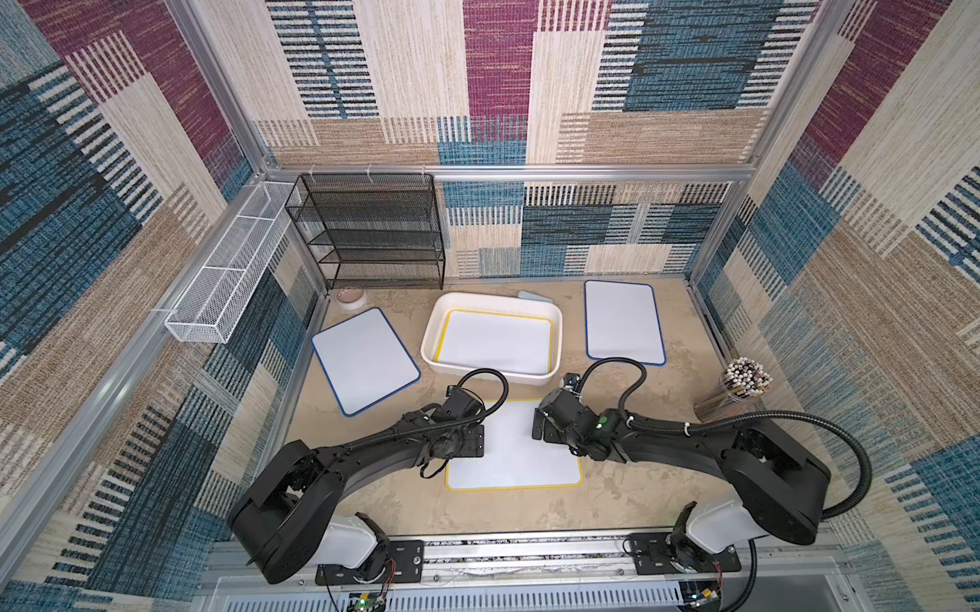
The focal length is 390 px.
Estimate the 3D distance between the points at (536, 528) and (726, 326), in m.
0.78
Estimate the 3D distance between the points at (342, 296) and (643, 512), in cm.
99.4
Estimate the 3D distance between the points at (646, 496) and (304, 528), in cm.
68.6
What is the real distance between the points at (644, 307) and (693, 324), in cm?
14.2
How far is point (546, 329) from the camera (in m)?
1.09
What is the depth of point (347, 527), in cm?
57.4
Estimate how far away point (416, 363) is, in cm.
103.7
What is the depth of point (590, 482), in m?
0.84
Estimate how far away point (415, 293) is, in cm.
120.7
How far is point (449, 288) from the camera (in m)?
1.22
